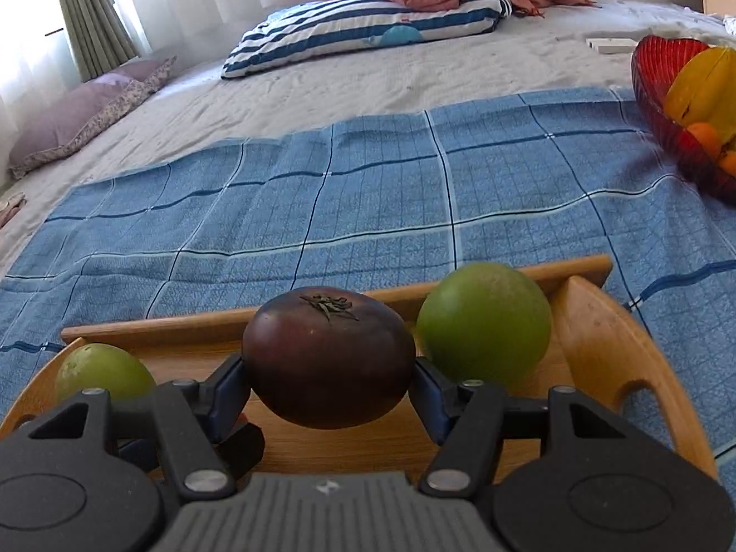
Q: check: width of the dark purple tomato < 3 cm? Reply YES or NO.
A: NO
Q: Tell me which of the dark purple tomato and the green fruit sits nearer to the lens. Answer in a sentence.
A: The closer one is the dark purple tomato.
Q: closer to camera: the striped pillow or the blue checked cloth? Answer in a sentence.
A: That would be the blue checked cloth.
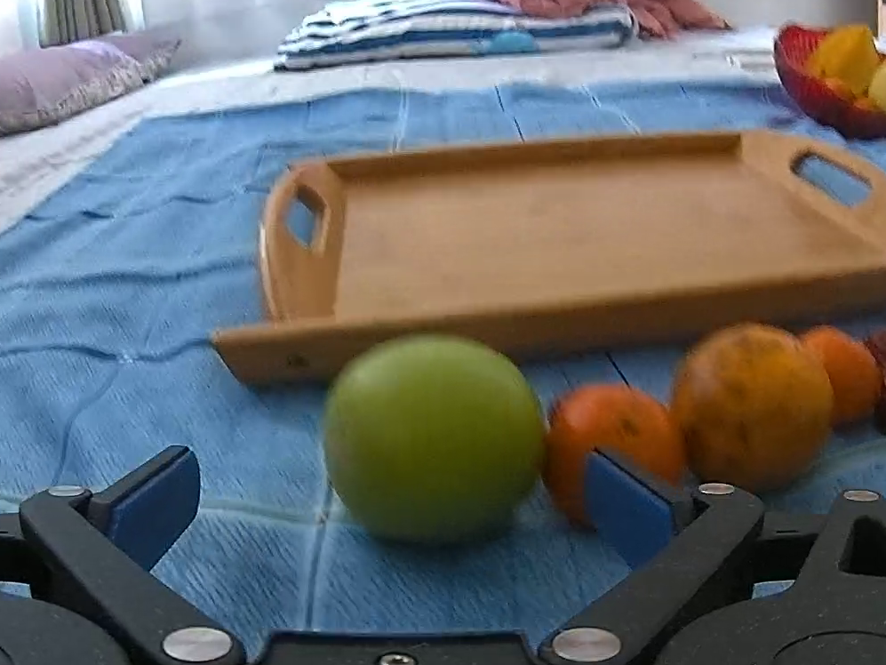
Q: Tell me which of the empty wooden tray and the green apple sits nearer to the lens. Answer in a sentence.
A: The closer one is the green apple.
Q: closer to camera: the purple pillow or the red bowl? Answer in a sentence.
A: That would be the red bowl.
